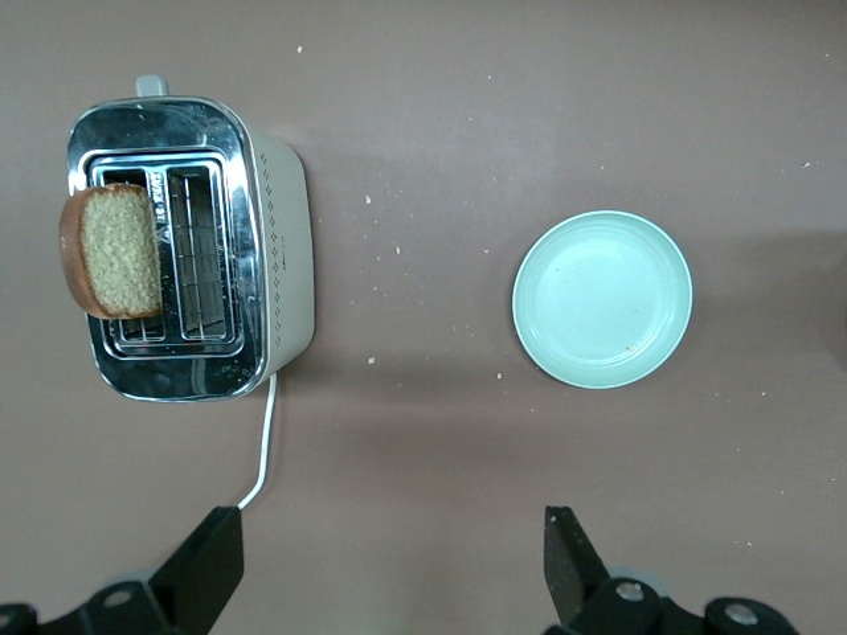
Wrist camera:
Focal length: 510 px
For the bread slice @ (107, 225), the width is 3 inches.
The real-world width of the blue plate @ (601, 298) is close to 8 inches.
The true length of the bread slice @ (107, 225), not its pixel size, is 4 inches.
